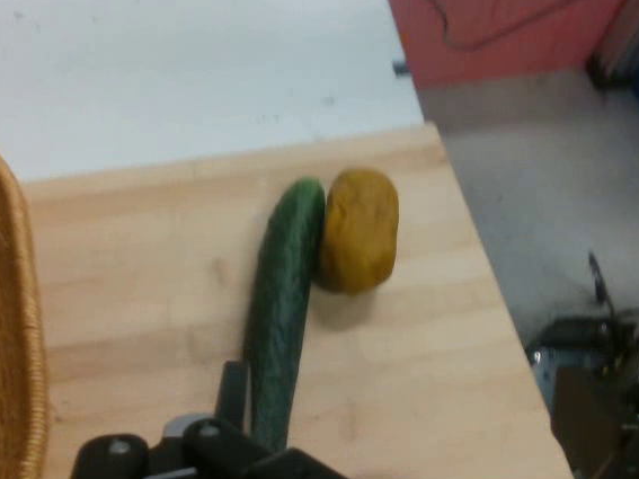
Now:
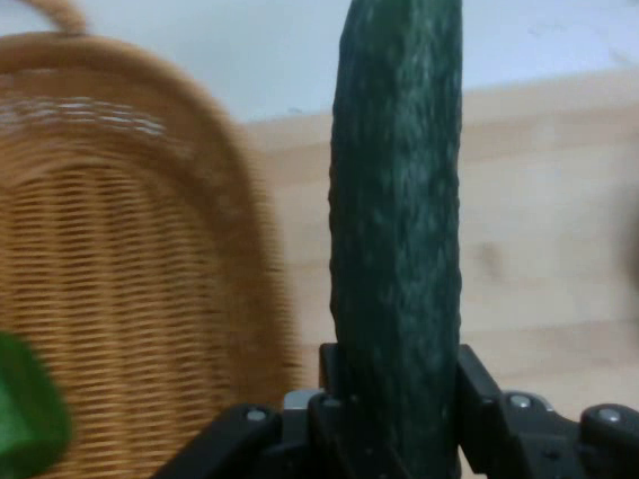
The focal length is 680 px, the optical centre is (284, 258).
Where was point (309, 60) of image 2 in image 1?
[83, 136]
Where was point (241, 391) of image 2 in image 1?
[0, 384]
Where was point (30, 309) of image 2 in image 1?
out of view
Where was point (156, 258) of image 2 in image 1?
out of view
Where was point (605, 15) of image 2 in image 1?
[305, 106]
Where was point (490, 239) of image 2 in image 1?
[220, 258]
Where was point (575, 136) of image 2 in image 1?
[281, 184]
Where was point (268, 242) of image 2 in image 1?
[17, 239]
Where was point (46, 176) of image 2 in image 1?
out of view
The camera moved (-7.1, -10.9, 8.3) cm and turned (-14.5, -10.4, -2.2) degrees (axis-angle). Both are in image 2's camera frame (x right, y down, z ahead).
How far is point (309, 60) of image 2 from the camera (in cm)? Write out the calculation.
Same point in image 1: (83, 136)
Lens distortion: small
Corrected for the turn = (83, 136) rotated by (14.5, 10.4, 2.2) degrees = (210, -52)
Parallax in y = -52 - 60 = -112 px
Pixels from centre = -52 - 258 = -310 px
Depth = (focal length * move down - pixels from centre * move ahead) / parallax = (680 * (-10.9) - (-310) * 8.3) / (-112) = (-7412 - (-2573)) / (-112) = -4839 / (-112) = 43.2 cm
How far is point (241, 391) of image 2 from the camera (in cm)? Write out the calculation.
Same point in image 1: (0, 384)
Lens distortion: small
Corrected for the turn = (0, 384) rotated by (14.5, 10.4, 2.2) degrees = (138, 200)
Parallax in y = 200 - 391 = -191 px
Pixels from centre = 200 - 258 = -58 px
Depth = (focal length * move down - pixels from centre * move ahead) / parallax = (680 * (-10.9) - (-58) * 8.3) / (-191) = (-7412 - (-481.4)) / (-191) = -6930.6 / (-191) = 36.3 cm
